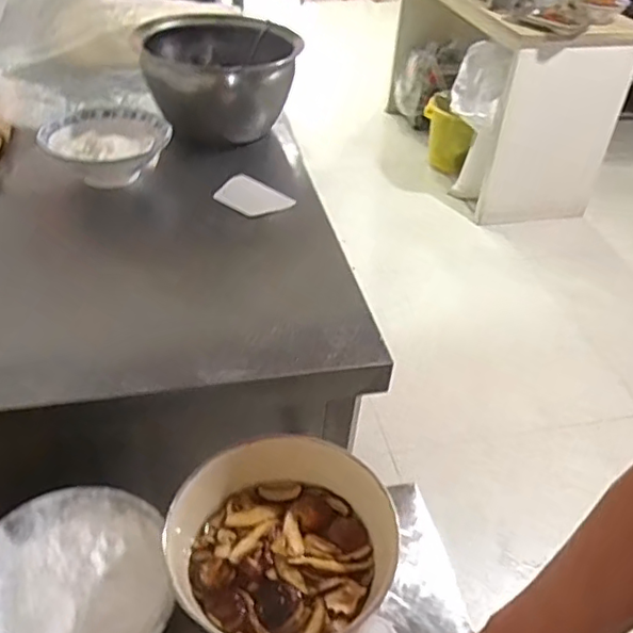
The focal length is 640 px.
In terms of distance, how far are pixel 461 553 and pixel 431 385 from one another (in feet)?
1.584

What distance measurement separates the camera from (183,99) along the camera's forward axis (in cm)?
103.0

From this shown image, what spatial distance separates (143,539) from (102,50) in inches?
40.20

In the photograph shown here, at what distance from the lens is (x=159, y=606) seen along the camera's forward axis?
1.739ft

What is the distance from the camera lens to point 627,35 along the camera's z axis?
2.125 metres

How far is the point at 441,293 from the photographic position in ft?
7.653

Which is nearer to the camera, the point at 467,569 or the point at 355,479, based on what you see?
the point at 355,479

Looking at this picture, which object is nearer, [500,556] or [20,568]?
[20,568]

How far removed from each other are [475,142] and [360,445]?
1.268 m

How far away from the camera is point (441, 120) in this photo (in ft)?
8.864

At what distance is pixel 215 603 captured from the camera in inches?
21.21

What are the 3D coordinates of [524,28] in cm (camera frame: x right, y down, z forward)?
(67.5, -93.4, 206.1)

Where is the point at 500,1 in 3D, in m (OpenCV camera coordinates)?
(0.607, -1.040, 2.101)

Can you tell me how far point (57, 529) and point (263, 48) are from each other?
2.810ft

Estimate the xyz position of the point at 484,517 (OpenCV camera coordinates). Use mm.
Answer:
(405, 485, 1536)

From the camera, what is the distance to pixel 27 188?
38.85 inches

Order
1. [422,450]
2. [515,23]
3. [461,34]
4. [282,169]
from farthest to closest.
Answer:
1. [461,34]
2. [515,23]
3. [422,450]
4. [282,169]

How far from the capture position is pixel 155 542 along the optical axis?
0.569 metres

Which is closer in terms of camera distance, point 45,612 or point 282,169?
point 45,612

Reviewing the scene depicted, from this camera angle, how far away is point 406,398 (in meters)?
1.761

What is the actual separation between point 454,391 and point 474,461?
0.222 metres

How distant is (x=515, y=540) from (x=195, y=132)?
1.154 metres

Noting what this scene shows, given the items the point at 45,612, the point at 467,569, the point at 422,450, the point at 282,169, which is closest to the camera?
the point at 45,612
